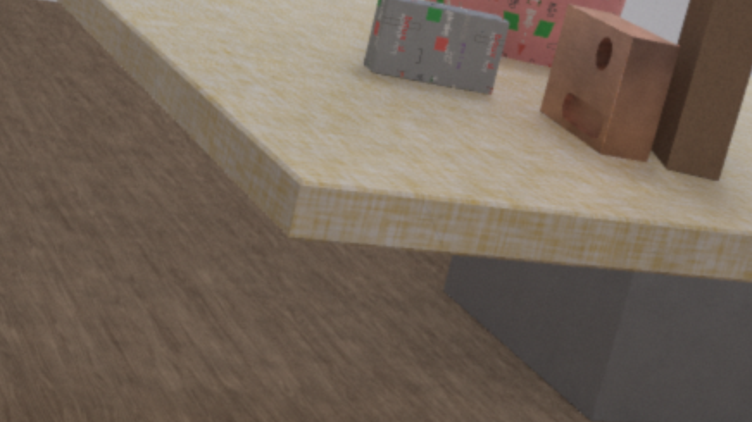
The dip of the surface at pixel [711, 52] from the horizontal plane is 90°.
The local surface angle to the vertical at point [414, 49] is 0°.
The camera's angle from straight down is 75°.
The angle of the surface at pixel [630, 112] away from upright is 0°.
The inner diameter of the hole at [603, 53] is 2.2 centimetres.
